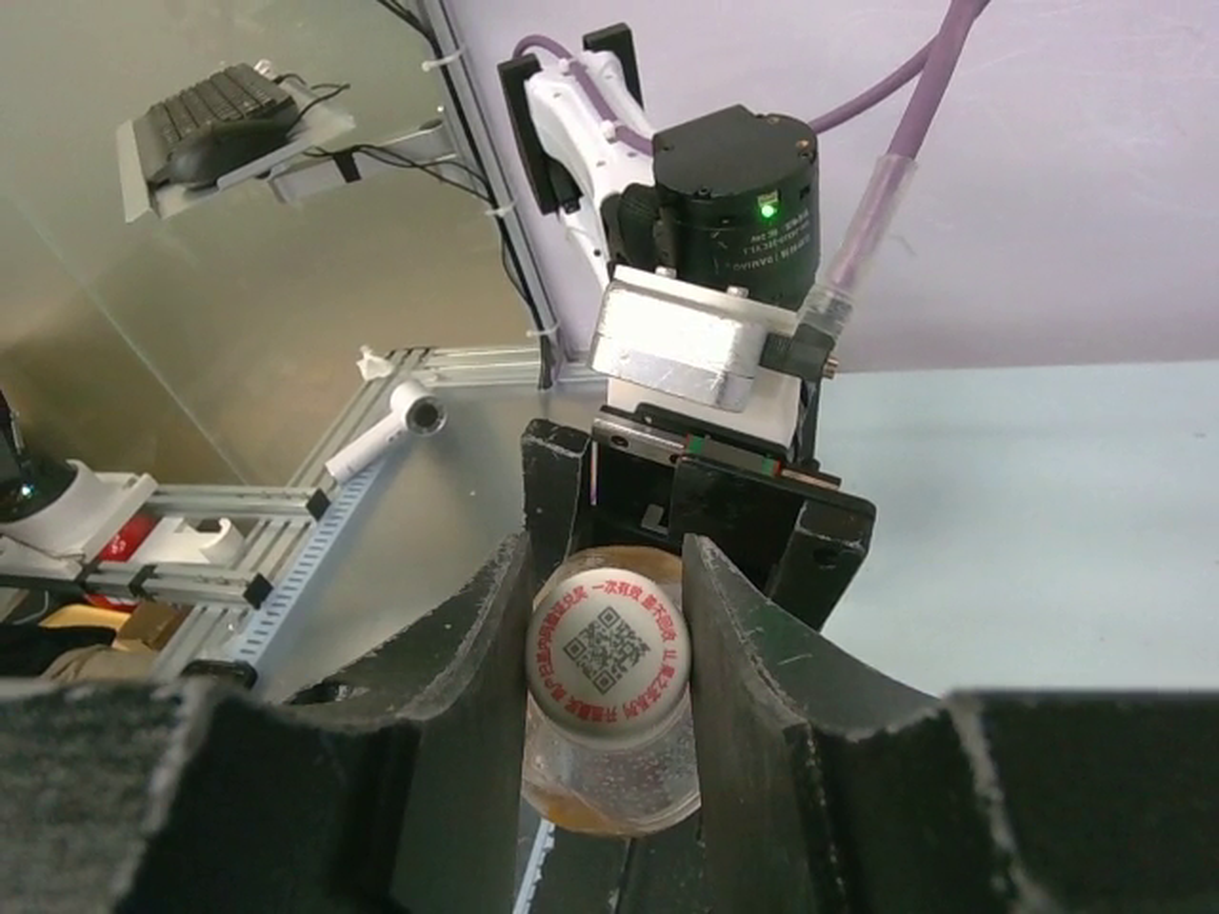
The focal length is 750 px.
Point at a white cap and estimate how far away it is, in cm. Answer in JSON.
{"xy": [606, 642], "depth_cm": 11.8}
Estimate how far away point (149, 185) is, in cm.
61.6
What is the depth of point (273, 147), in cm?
60.9
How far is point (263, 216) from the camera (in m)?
1.080
